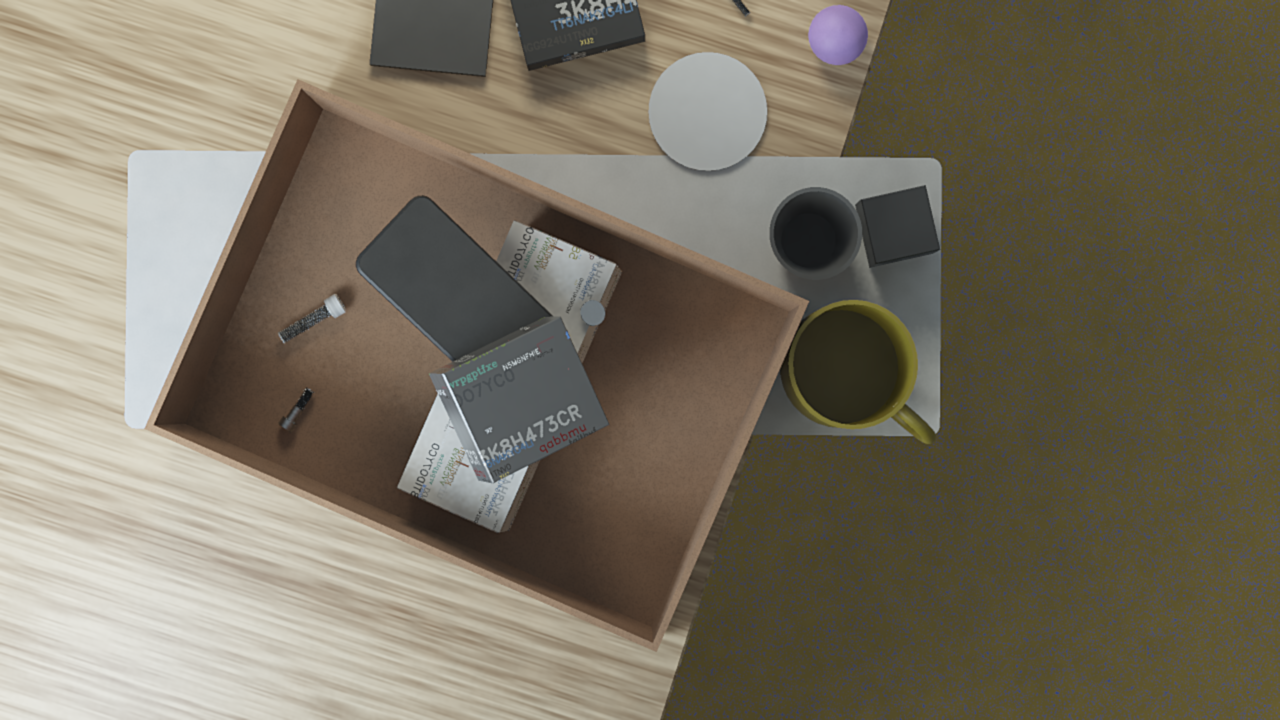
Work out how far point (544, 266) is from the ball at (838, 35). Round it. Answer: 0.3 meters
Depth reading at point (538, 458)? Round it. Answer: 1.6 meters
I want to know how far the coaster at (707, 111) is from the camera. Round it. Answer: 1.8 meters
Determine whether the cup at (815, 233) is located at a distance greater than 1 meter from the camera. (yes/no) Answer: yes
